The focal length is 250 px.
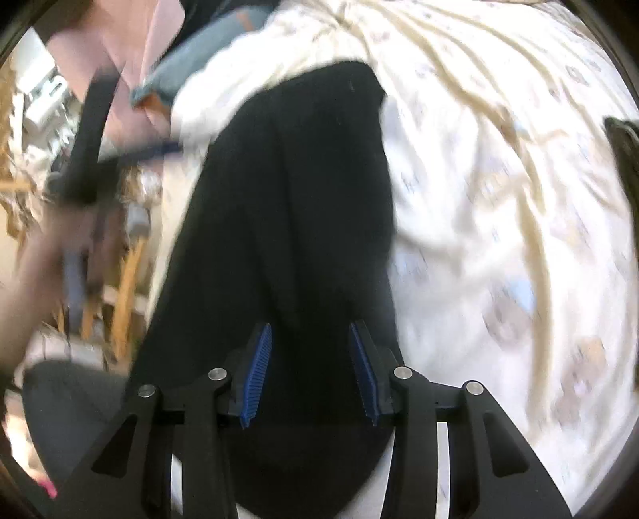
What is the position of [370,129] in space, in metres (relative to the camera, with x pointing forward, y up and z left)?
(0.205, 0.131, -0.057)

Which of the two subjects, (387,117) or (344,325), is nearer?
(344,325)

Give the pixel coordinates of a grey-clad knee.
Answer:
[68, 399]

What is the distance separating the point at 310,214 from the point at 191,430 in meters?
0.17

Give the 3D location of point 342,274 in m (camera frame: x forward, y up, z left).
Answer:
(0.177, -0.006, -0.023)

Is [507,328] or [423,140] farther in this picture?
[423,140]

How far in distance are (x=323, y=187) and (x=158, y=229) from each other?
1701mm

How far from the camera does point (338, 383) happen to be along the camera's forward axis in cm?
15.8

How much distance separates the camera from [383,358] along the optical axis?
0.290 ft

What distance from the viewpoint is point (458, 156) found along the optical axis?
0.612 ft

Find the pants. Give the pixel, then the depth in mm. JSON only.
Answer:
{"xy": [288, 192], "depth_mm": 207}

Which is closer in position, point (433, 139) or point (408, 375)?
point (408, 375)

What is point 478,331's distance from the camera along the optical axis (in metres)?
0.14

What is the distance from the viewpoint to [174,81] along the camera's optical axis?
1.029ft

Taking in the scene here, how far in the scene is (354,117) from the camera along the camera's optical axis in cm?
20.8

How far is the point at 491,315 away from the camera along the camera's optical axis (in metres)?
0.14

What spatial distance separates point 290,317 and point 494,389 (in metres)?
0.17

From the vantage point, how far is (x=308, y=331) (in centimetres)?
17.4
